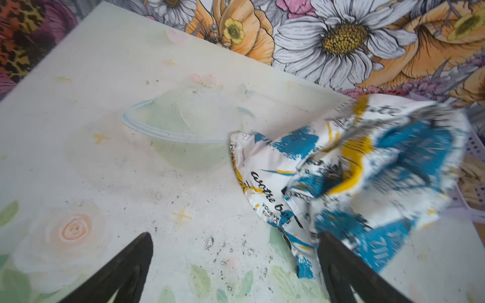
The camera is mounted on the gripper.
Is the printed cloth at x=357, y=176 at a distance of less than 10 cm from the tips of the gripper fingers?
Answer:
No.
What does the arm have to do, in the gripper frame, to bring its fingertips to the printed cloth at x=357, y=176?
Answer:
Right: 17.3 cm, down: 5.5 cm, forward: 13.3 cm.
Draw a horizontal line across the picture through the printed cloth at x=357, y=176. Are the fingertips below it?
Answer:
Yes.
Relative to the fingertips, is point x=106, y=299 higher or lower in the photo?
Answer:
Lower.
